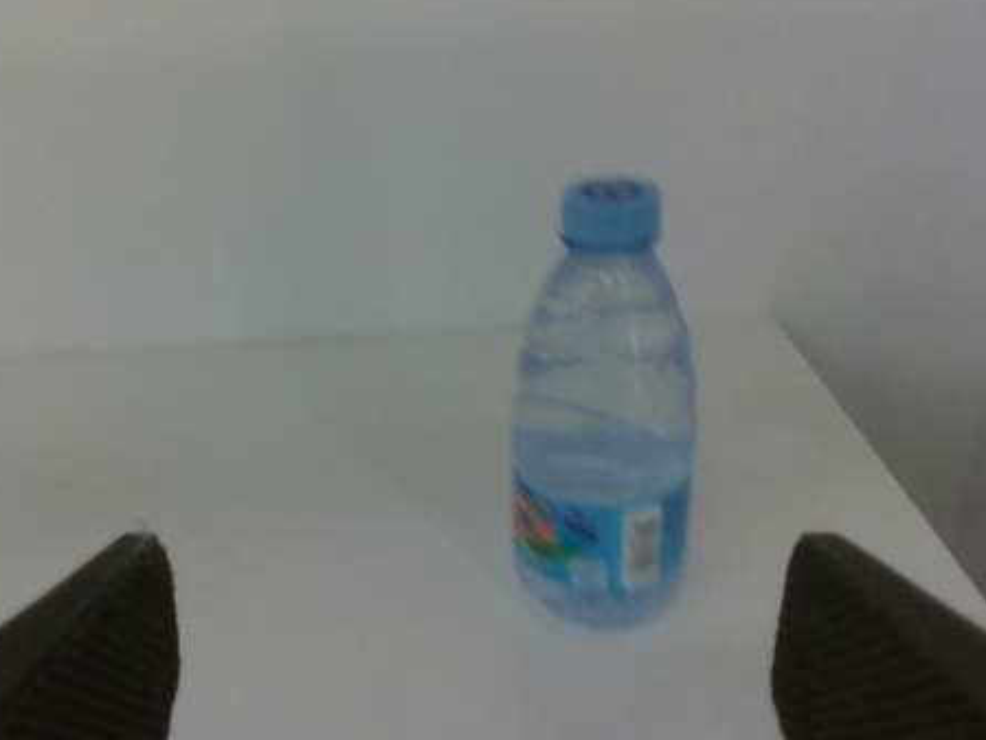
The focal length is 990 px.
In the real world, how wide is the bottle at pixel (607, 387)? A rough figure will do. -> about 6 cm
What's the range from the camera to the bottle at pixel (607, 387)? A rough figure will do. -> about 32 cm
